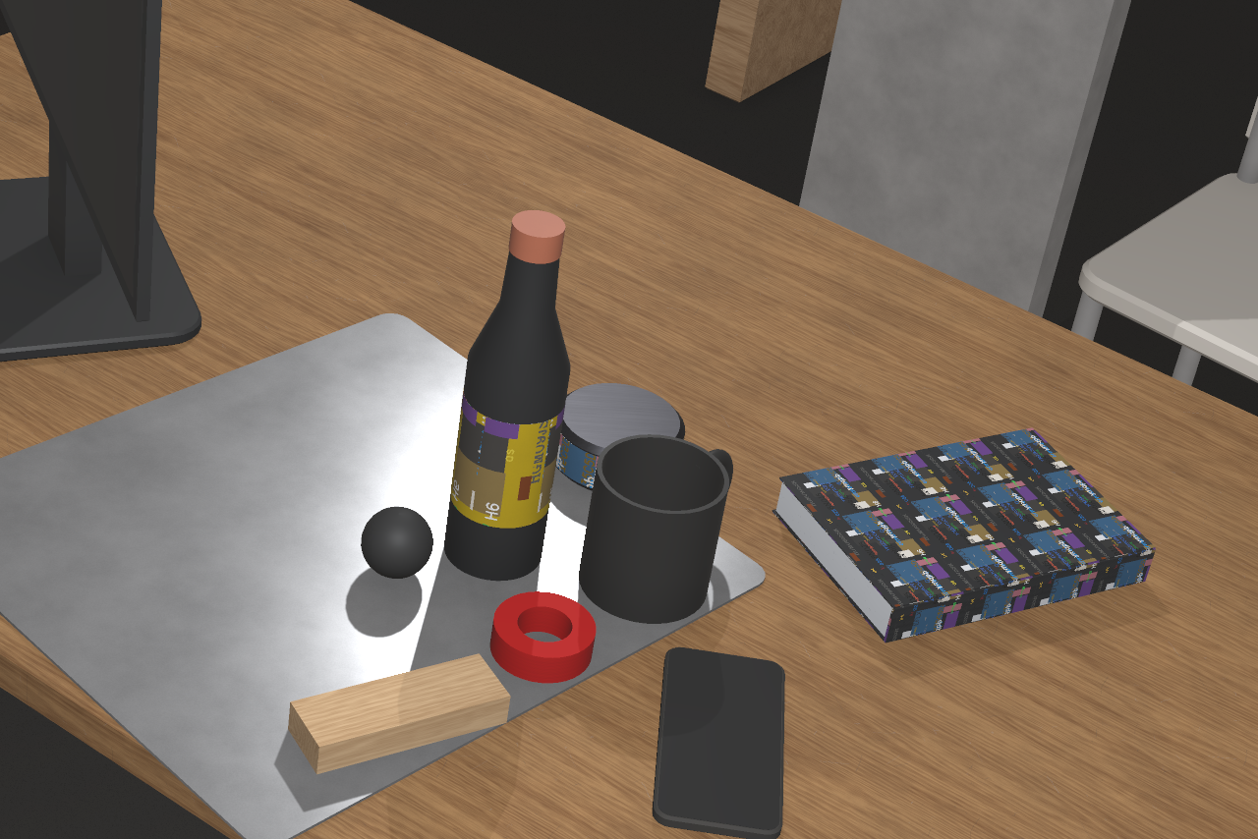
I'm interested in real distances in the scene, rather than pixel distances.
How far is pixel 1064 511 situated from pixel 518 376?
0.40 m

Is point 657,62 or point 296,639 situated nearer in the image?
point 296,639

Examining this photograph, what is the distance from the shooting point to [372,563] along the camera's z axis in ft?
4.71

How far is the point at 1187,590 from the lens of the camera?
5.124 ft

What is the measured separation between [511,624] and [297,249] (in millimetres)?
454

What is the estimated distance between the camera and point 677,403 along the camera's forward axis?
1.66 metres

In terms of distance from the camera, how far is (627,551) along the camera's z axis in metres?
1.43

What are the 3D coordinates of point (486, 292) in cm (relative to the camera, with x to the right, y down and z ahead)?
(-10.2, -9.1, 173.9)

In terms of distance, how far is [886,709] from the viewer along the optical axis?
142.2cm

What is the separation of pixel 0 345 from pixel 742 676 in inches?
21.18

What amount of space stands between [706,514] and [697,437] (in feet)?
0.69

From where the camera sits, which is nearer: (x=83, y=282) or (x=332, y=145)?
(x=83, y=282)

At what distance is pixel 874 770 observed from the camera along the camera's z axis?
54.19 inches

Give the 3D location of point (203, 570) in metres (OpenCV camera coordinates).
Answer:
(-0.250, 0.089, 1.435)

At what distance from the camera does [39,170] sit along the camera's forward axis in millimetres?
1789

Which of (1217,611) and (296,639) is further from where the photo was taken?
(1217,611)

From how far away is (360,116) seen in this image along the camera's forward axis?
1.93 metres
